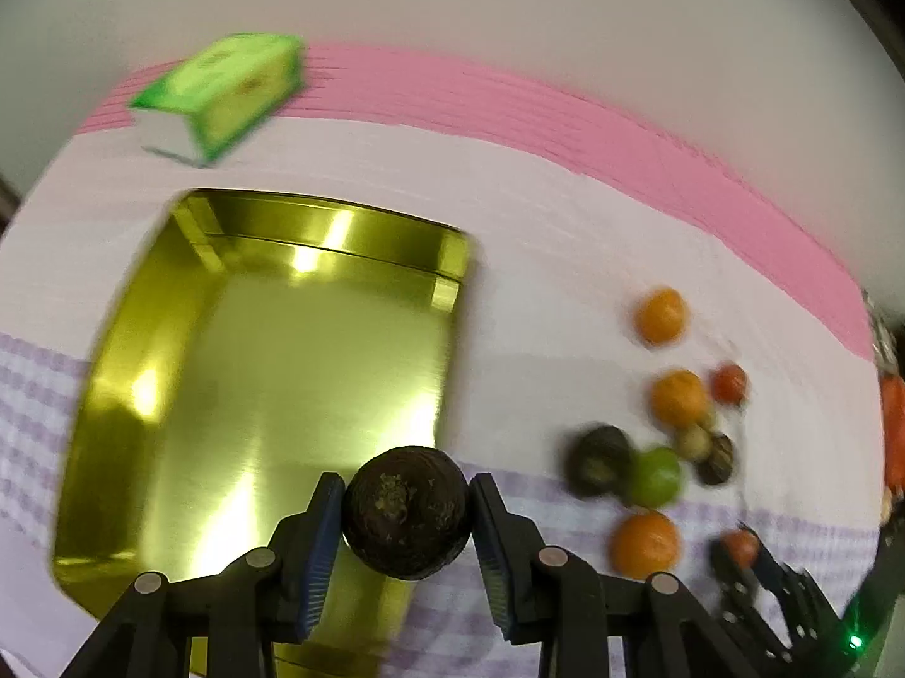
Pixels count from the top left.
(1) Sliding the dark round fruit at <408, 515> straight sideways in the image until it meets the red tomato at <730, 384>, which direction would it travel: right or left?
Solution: right
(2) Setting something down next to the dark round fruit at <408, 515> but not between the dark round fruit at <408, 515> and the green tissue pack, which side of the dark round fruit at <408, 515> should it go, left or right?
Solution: right
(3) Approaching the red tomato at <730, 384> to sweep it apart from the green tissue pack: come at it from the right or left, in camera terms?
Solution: left
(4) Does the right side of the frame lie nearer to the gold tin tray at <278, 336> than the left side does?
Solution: no
